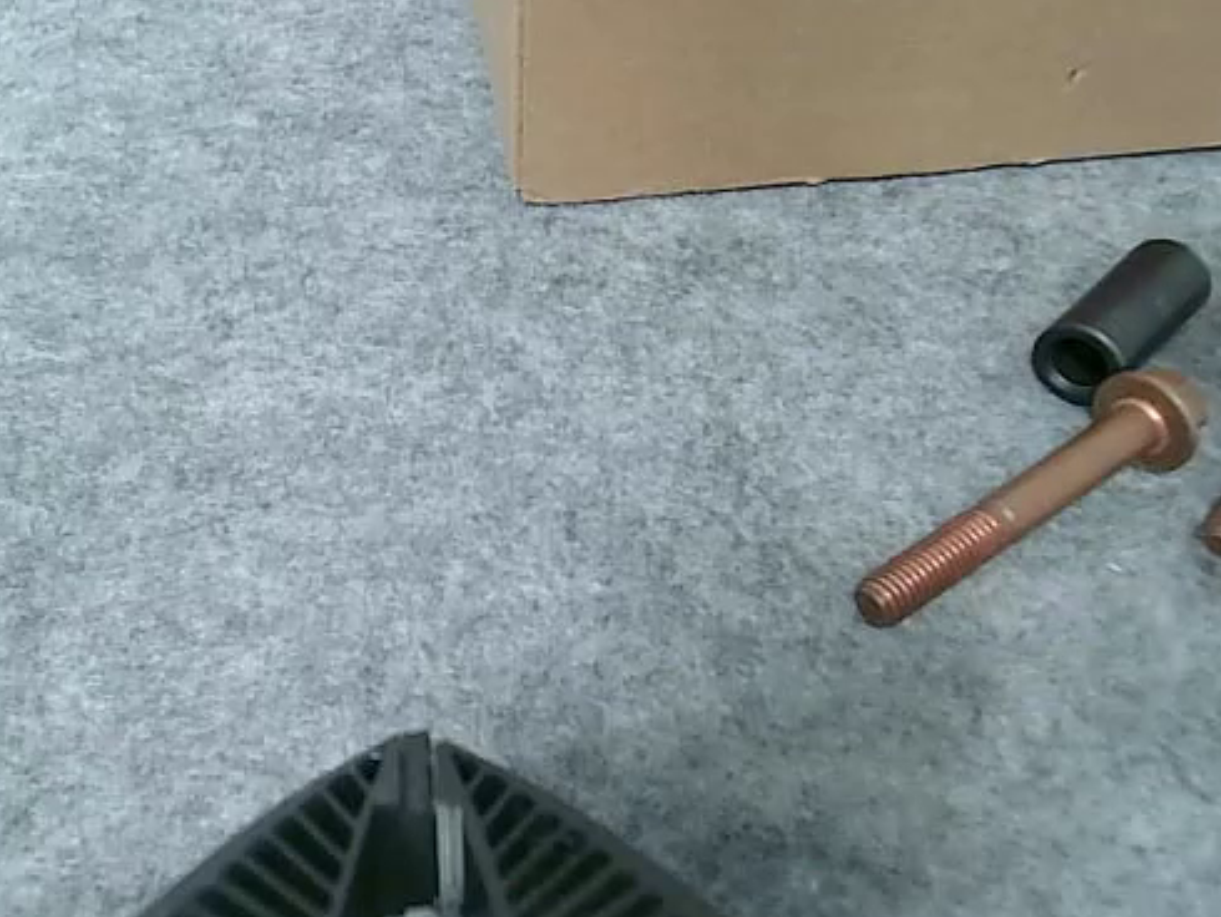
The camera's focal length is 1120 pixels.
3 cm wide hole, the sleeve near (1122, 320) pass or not yes
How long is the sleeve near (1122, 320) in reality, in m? 0.038 m
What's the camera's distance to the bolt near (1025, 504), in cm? 20.0 cm
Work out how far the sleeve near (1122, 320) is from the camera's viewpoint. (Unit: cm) 21.2 cm
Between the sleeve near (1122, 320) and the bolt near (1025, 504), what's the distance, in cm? 4.5 cm
